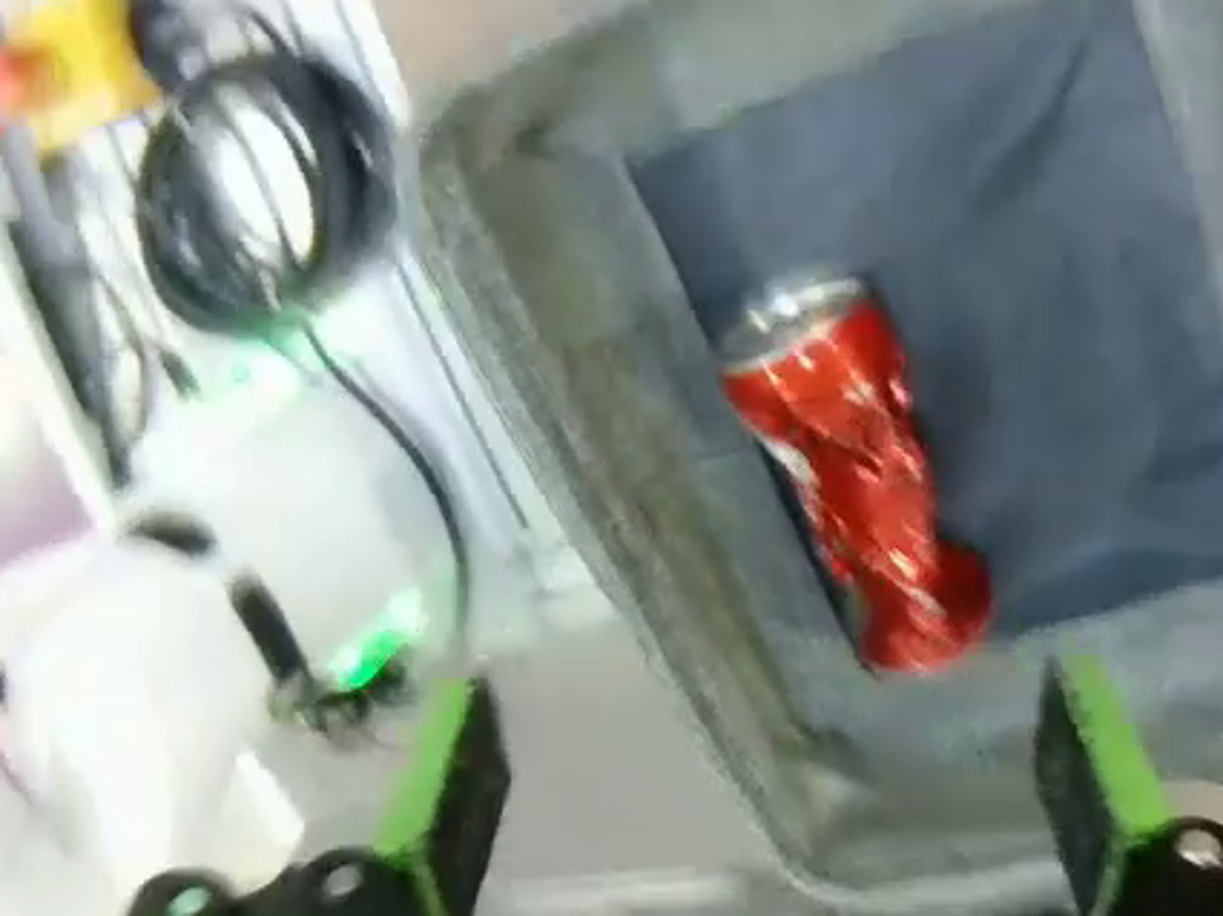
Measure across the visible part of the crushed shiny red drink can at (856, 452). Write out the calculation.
True size ≈ 12.9 cm
Opposite edges: (773, 287), (958, 656)
Size in the image = √((958 − 773)² + (656 − 287)²) = 413 px
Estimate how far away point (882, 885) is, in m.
0.32
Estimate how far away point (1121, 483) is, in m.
0.33
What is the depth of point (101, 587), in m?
0.39
